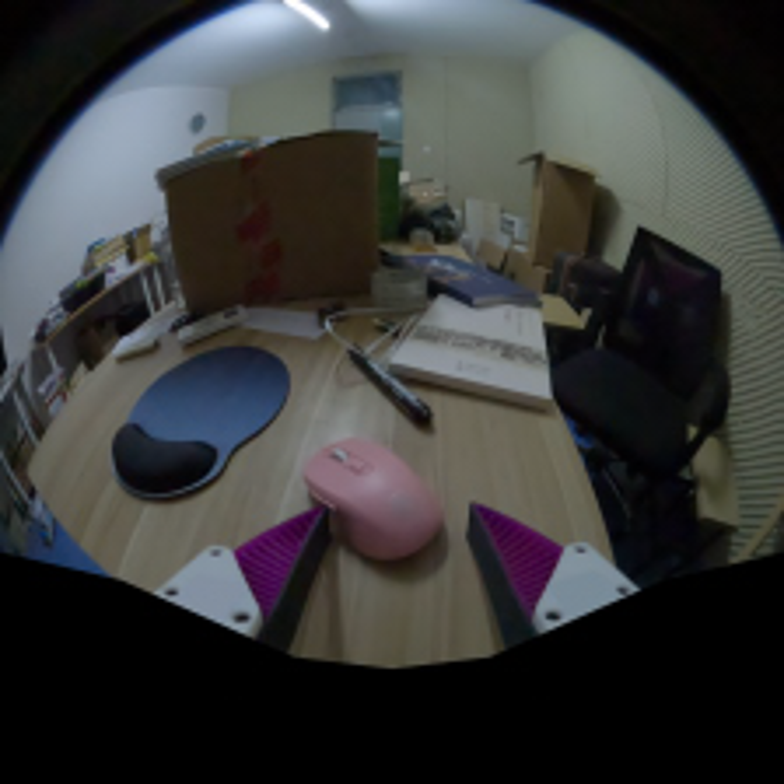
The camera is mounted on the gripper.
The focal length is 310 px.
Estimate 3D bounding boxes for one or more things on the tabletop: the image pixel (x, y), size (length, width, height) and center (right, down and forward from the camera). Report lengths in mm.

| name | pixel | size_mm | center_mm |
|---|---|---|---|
| pink computer mouse | [383, 509] | [92, 56, 40] | [-14, 71, 191] |

